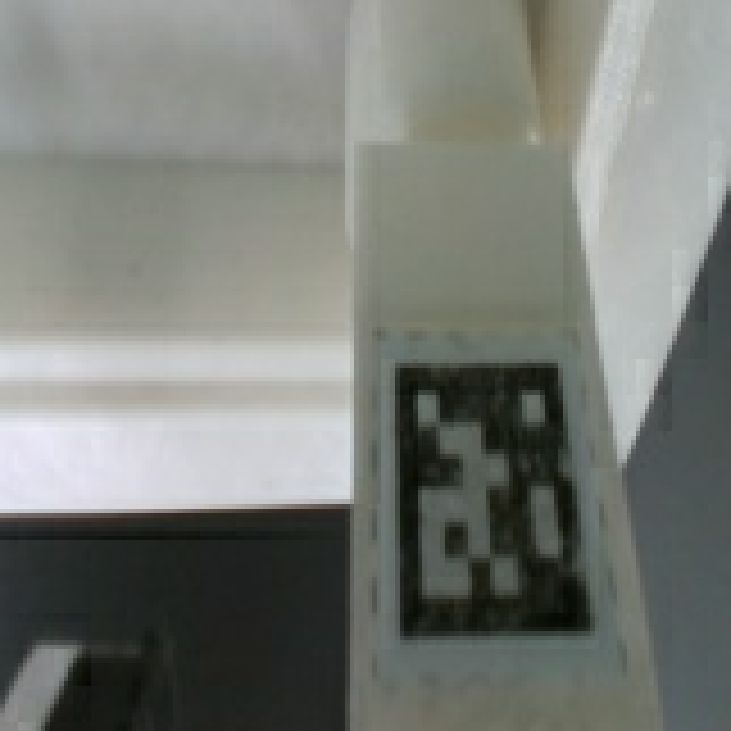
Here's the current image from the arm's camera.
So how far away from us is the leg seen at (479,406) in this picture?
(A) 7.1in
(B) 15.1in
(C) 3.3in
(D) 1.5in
(C)
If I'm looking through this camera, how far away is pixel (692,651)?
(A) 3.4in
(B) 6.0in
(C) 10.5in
(C)
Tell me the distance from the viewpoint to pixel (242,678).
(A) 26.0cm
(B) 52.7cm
(A)
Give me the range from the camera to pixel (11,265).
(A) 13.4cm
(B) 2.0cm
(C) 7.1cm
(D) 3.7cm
(A)
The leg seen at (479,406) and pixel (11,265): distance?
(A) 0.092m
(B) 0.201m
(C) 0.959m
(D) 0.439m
(A)
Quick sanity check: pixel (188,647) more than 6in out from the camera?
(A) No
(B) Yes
(B)
